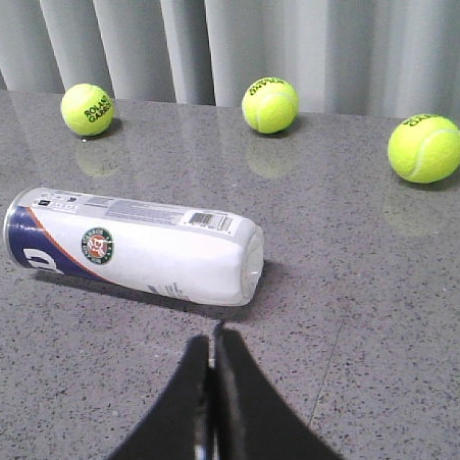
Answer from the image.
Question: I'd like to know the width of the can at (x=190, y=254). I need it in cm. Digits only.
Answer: 6.9

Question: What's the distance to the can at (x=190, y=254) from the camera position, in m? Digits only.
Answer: 0.363

